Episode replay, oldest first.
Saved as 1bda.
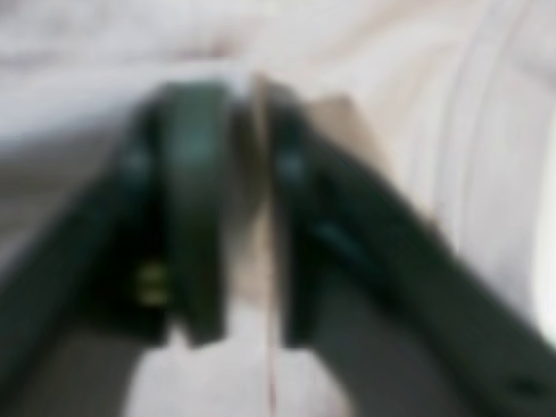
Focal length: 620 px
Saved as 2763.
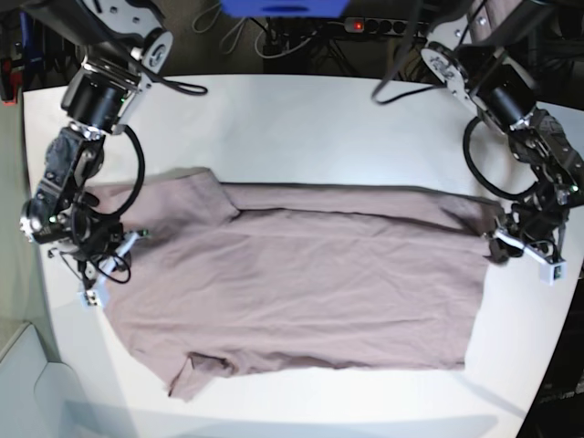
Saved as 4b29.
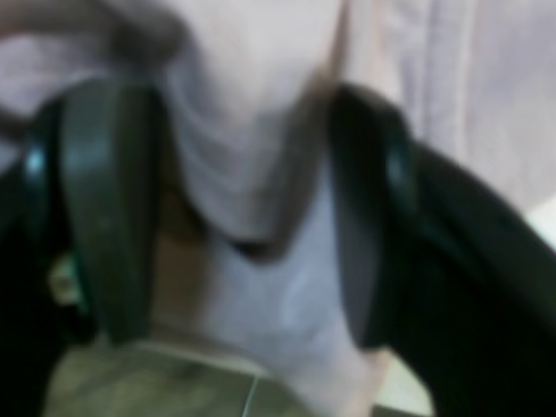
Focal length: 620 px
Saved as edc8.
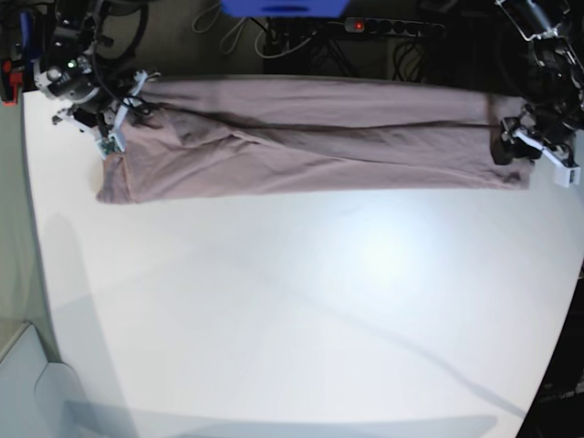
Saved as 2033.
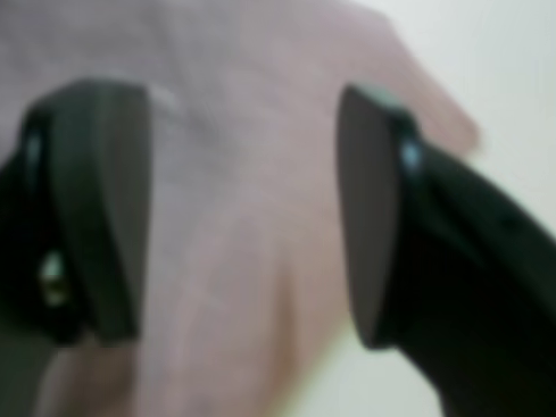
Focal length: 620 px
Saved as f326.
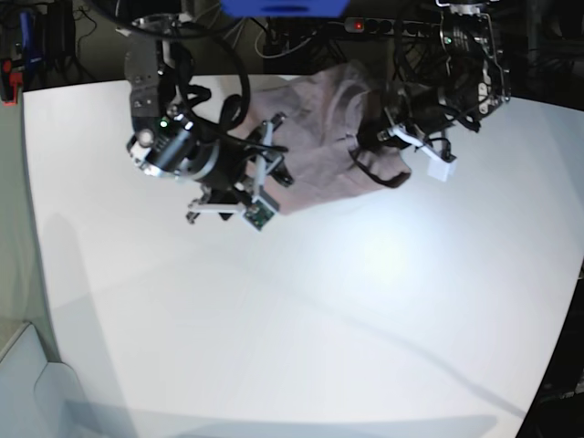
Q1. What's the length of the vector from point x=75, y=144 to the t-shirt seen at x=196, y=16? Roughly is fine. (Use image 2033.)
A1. 12 centimeters

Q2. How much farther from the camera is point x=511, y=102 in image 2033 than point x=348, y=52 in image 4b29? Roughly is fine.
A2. 10 centimeters

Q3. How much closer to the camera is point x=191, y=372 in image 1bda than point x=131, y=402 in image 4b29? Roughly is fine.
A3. 81 centimeters

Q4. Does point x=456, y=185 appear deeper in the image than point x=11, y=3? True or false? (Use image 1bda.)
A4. True

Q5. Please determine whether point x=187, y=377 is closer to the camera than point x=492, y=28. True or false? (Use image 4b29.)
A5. False

